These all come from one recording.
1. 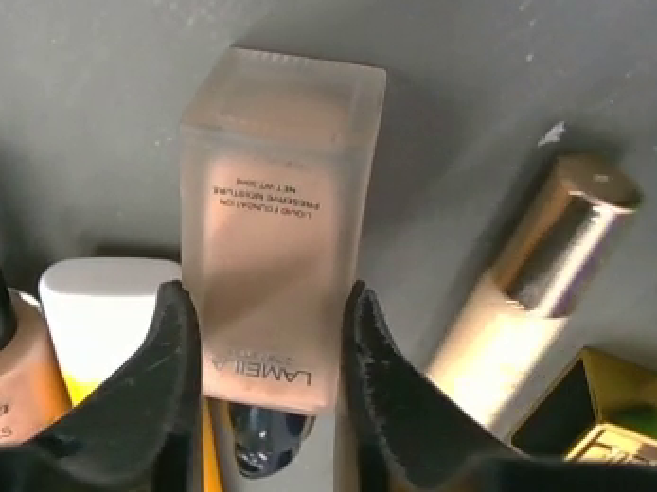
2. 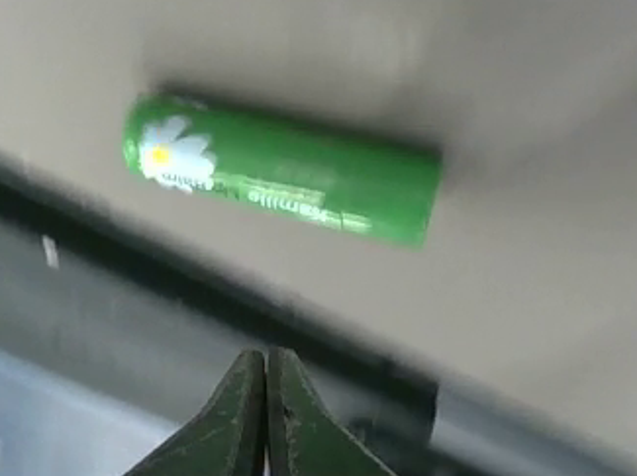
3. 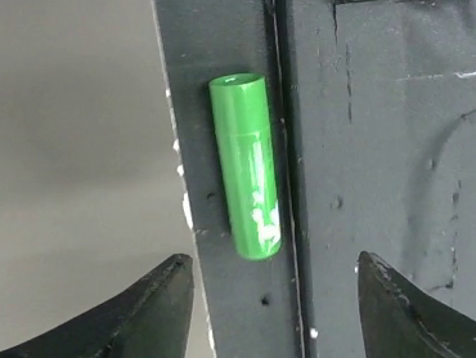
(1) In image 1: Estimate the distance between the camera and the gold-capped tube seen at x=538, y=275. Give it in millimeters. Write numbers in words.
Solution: one hundred forty-five millimetres
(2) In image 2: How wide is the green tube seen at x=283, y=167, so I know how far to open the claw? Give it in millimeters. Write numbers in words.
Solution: twenty-three millimetres
